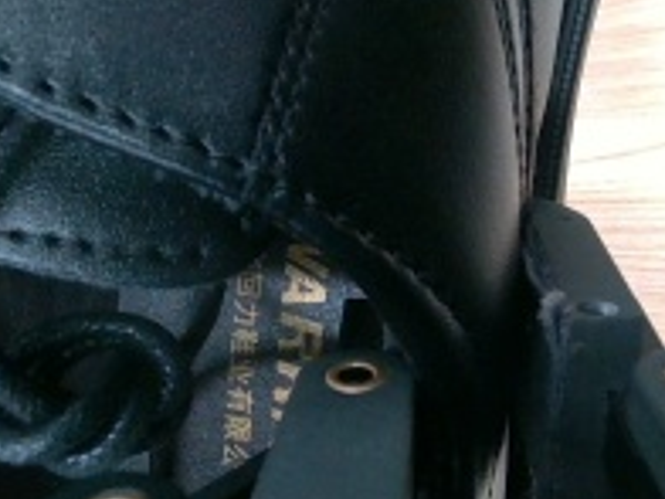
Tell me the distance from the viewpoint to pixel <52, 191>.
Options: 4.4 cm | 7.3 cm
7.3 cm
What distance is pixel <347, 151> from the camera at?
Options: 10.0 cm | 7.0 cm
7.0 cm
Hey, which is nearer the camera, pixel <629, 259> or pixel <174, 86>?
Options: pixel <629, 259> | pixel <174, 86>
pixel <174, 86>
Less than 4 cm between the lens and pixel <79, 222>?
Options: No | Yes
No
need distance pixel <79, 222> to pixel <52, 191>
0.4 cm
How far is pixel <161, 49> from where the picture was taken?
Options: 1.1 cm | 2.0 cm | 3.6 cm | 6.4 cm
6.4 cm
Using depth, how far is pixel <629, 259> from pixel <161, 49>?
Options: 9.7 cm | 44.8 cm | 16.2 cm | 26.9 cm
26.9 cm
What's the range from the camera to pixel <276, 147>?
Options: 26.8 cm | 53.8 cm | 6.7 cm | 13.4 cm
6.7 cm
